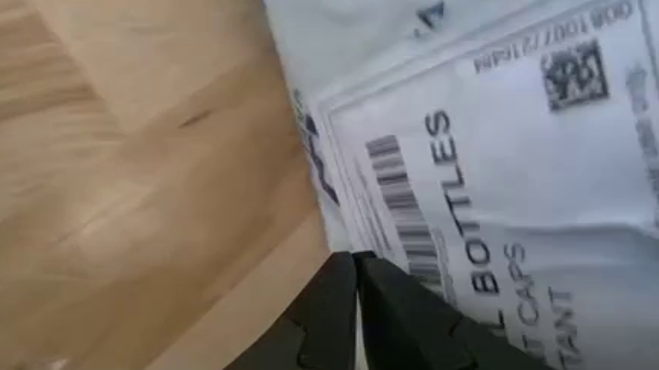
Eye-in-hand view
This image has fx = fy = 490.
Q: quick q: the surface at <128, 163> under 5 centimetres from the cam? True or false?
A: false
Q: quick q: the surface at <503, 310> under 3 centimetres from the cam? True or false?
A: false
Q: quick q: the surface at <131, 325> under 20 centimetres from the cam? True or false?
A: true
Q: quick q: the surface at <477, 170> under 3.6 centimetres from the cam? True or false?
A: false
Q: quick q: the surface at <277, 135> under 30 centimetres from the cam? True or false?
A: true
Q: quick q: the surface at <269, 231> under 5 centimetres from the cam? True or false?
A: false
